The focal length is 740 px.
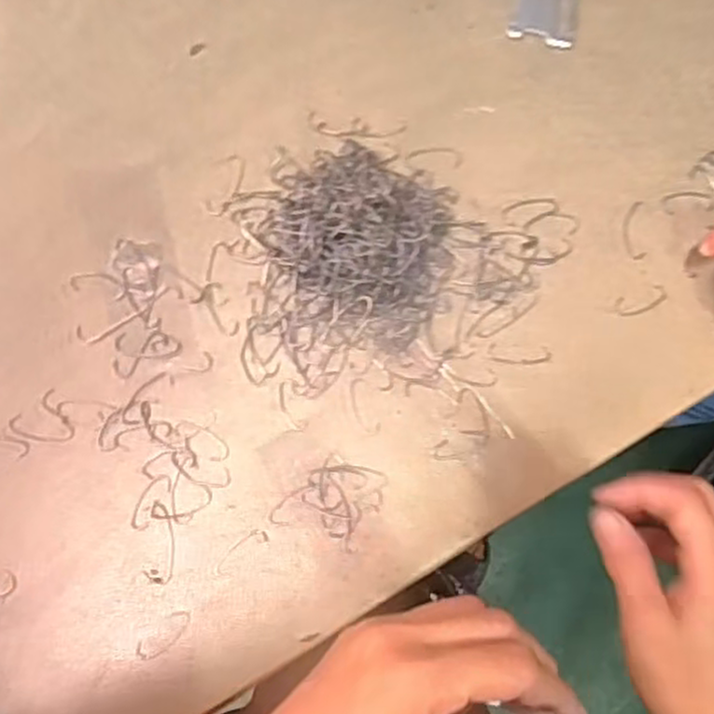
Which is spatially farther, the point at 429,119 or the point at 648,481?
the point at 429,119

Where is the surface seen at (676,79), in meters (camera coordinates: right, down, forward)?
(0.218, -0.184, 0.528)

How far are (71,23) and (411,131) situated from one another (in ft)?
0.715

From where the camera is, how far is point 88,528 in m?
0.451

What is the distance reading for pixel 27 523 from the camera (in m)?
0.452

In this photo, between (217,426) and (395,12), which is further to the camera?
(395,12)

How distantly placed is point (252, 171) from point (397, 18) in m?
0.141

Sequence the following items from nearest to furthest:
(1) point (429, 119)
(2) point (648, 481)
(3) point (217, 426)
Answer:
(2) point (648, 481), (3) point (217, 426), (1) point (429, 119)

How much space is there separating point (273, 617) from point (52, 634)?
0.130 m

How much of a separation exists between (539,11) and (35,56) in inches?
12.68

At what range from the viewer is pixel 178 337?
479 millimetres

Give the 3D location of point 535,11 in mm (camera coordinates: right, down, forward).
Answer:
(120, -223, 532)

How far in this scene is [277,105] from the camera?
51.2cm

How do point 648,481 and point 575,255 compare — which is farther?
point 575,255

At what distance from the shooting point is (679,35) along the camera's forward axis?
0.534 metres

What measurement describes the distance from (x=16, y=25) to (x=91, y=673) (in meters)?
0.399

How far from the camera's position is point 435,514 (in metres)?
0.459

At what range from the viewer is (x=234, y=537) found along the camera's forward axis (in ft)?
1.488

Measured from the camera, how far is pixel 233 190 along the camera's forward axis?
49.9cm

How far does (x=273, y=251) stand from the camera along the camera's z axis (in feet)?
1.589

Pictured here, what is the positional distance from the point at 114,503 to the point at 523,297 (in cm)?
28.7

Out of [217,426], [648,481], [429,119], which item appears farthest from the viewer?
[429,119]

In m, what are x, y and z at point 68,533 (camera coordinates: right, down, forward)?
(-0.173, 0.108, 0.450)
